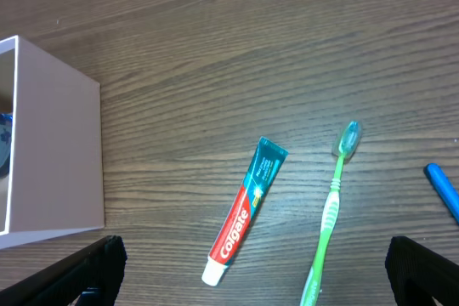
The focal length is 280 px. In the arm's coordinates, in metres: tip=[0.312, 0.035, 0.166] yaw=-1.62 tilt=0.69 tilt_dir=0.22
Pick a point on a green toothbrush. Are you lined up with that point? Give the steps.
Green toothbrush: pixel (348, 141)
Spot straight below the gripper: (290, 229)
Gap right in the picture: about 0.054 m
Gap up in the picture: about 0.080 m
Picture right, in the arm's axes = (cos(yaw), sin(yaw)) = (cos(-1.62), sin(-1.62)) = (-0.049, -0.999)
Picture up, in the arm's axes = (-sin(yaw), cos(yaw)) = (0.999, -0.049)
Move = gap right * picture right + gap up * picture up = 0.054 * (-0.049, -0.999) + 0.080 * (0.999, -0.049) = (0.077, -0.058) m
New position = tip + move = (0.312, 0.035) + (0.077, -0.058) = (0.389, -0.023) m
Distance to move = sqrt(0.077^2 + (-0.058)^2) = 0.096 m
Lined up (within 0.02 m)? 0.096 >= 0.02, so no
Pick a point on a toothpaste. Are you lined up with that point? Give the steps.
Toothpaste: pixel (269, 155)
Spot straight below the gripper: (290, 229)
Gap right in the picture: about -0.018 m
Gap up in the picture: about 0.070 m
Picture right, in the arm's axes = (cos(yaw), sin(yaw)) = (cos(-1.62), sin(-1.62)) = (-0.049, -0.999)
Picture up, in the arm's axes = (-sin(yaw), cos(yaw)) = (0.999, -0.049)
Move = gap right * picture right + gap up * picture up = -0.018 * (-0.049, -0.999) + 0.070 * (0.999, -0.049) = (0.071, 0.015) m
New position = tip + move = (0.312, 0.035) + (0.071, 0.015) = (0.383, 0.050) m
Distance to move = sqrt(0.071^2 + 0.015^2) = 0.073 m
Lined up (within 0.02 m)? 0.073 >= 0.02, so no
